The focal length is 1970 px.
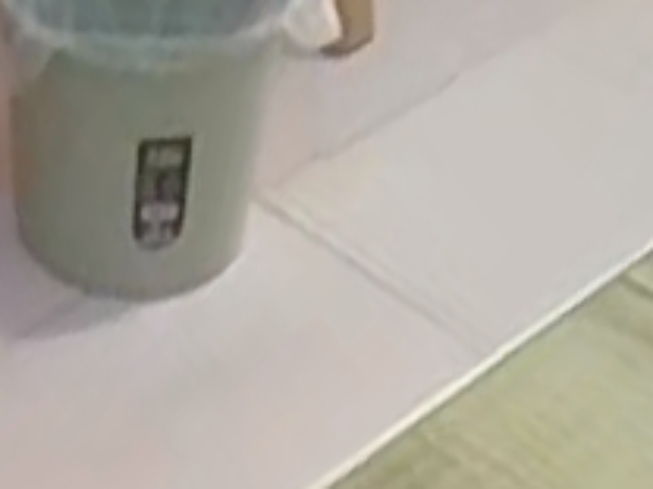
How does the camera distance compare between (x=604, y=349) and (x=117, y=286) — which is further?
(x=117, y=286)

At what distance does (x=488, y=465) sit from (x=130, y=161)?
41.48 inches

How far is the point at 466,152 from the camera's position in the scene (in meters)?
1.64

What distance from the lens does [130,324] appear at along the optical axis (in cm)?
153.2

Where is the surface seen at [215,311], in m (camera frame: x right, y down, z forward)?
(-0.089, 0.054, 1.566)

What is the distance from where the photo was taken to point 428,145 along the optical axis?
1.63 m

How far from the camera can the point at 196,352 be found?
156.0 cm

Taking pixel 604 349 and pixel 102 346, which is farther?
pixel 102 346

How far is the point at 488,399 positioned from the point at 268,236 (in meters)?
1.16

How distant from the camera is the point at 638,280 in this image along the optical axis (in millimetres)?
454

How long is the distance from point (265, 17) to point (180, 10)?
0.678 feet

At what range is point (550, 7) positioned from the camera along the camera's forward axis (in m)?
1.86

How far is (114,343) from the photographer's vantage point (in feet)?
5.01

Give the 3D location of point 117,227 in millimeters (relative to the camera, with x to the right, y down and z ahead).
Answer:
(-157, -13, 1473)

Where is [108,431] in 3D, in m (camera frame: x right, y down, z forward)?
(-0.172, 0.147, 1.534)

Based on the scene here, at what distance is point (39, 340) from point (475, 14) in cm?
57.4

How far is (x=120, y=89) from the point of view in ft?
4.65

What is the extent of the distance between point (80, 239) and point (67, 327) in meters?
0.07

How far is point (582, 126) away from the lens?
169.6cm

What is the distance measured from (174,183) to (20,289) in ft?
0.50
